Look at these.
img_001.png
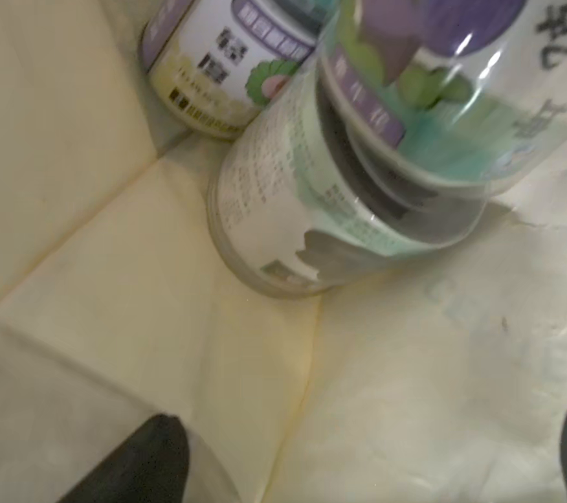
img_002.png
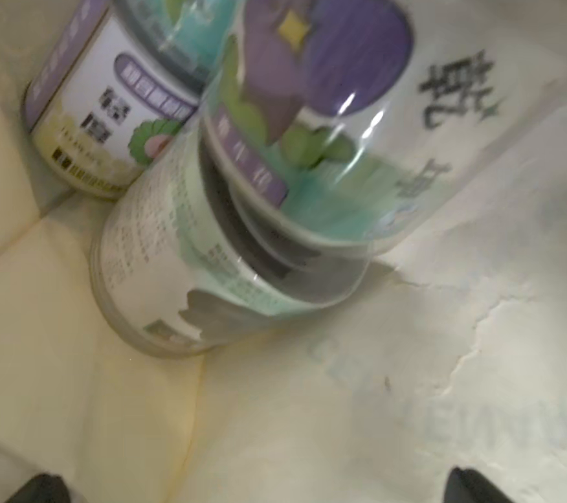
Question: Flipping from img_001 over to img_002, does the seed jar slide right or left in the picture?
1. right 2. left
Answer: 2

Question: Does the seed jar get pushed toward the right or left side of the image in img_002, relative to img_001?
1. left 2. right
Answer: 1

